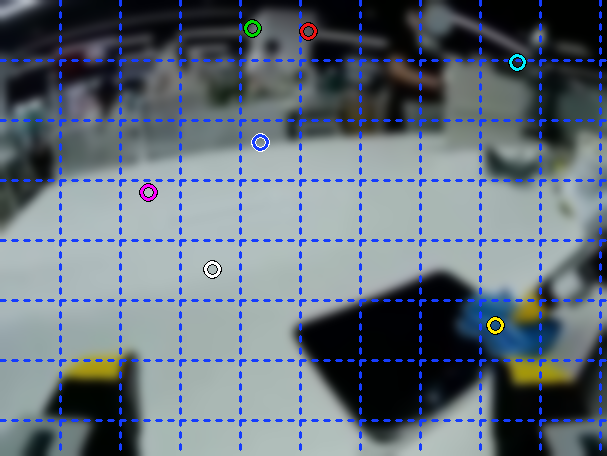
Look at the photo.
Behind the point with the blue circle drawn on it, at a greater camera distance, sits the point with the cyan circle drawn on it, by 2.76m.
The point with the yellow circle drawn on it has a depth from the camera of 0.28m.
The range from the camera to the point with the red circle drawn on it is 4.76m.
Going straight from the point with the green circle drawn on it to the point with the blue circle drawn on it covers 4.79m.
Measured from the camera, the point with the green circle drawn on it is 4.77m away.
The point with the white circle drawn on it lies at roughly 0.44m from the camera.
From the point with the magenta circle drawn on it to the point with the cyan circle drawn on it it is 6.13m.
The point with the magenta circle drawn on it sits 0.79m from the camera.
